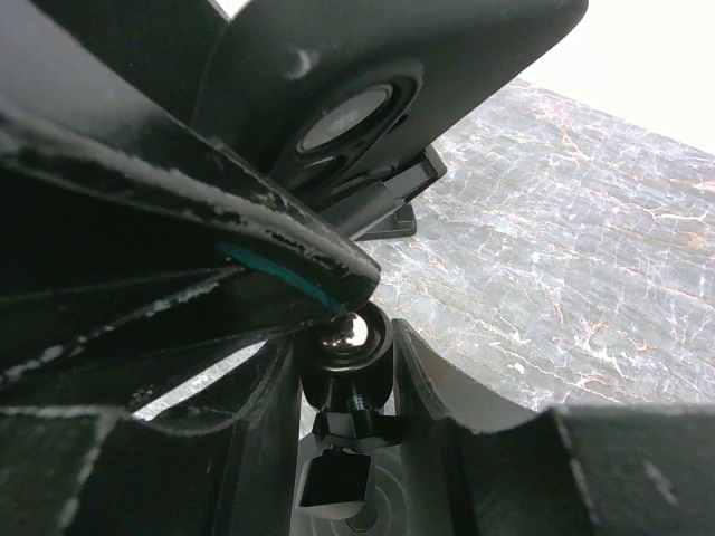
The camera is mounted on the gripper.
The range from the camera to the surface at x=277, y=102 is 0.067 meters.
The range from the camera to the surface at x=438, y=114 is 0.101 meters.
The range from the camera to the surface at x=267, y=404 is 0.083 meters.
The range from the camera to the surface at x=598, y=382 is 0.288 meters.
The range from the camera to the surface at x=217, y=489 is 0.056 meters.
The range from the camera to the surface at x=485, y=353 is 0.306 meters.
